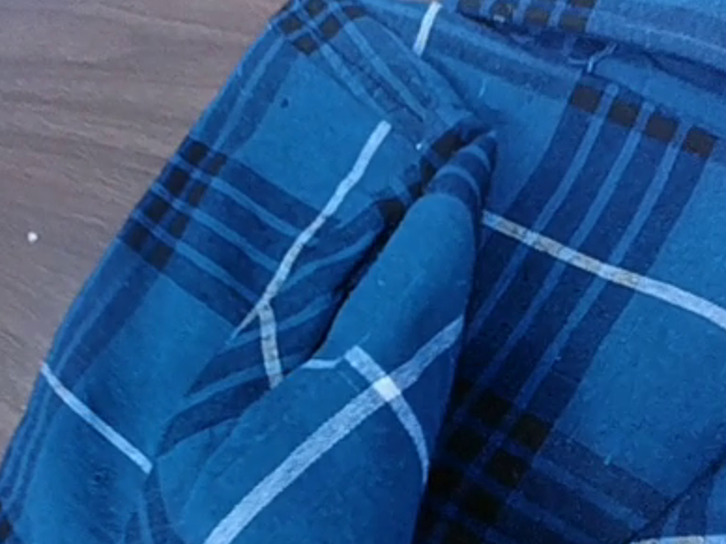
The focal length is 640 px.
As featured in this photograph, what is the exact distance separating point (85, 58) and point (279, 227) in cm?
13.6

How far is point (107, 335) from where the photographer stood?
0.536ft

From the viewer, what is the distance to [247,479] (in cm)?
10.4

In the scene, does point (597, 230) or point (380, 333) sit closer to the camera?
point (380, 333)

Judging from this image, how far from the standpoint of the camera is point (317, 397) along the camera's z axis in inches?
4.41

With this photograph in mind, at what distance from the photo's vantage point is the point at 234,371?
0.480 ft

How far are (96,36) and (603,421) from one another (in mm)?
234

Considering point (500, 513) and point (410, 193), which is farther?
point (410, 193)

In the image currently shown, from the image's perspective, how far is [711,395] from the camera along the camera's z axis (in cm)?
11.4

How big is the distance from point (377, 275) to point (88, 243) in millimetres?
115

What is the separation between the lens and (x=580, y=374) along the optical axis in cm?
12.5

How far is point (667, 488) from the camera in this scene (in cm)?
11.2

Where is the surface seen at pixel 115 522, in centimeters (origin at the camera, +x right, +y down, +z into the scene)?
(-6.2, 6.3, 14.3)

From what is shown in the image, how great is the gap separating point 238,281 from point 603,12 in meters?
0.114

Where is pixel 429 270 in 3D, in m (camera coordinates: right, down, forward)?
(0.013, 0.000, 0.126)

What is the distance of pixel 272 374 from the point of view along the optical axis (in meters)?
0.140

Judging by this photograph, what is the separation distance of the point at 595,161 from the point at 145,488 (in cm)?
13.6

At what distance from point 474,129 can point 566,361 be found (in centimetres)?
5.9

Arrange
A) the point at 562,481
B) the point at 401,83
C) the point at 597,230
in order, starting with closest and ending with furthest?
the point at 562,481 → the point at 597,230 → the point at 401,83

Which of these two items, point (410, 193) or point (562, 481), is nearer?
point (562, 481)

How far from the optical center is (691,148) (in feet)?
0.440

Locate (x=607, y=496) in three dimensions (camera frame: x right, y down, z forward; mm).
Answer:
(49, 44, 115)

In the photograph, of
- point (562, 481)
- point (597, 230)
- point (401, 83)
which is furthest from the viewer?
point (401, 83)
